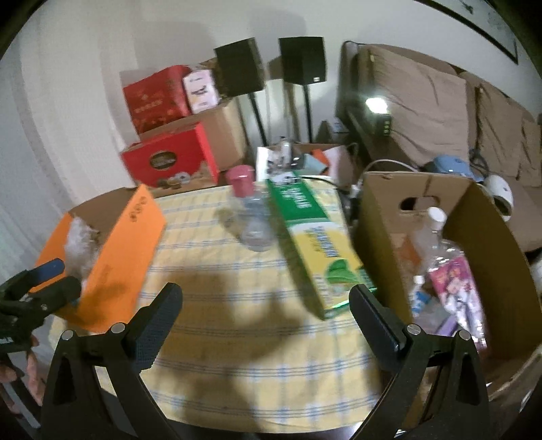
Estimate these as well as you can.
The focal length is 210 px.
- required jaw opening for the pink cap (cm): 2.8
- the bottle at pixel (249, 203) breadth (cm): 4.0
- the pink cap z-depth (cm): 21.2
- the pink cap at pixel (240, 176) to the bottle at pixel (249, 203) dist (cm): 3.6
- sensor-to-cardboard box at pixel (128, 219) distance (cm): 26.1
